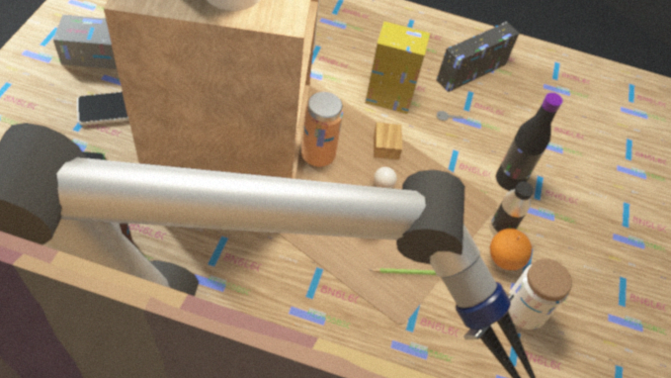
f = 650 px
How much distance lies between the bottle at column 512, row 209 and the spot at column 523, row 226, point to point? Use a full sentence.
The spot at column 523, row 226 lies at a distance from the bottle at column 512, row 209 of about 111 mm.
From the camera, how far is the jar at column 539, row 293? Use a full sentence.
The camera is separated from the jar at column 539, row 293 by 1003 mm.
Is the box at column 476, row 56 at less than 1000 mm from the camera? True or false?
False
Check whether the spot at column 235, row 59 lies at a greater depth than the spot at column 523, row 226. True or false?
False
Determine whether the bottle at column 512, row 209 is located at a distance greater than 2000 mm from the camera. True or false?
False
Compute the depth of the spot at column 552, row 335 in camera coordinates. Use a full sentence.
The spot at column 552, row 335 lies at roughly 1093 mm from the camera.
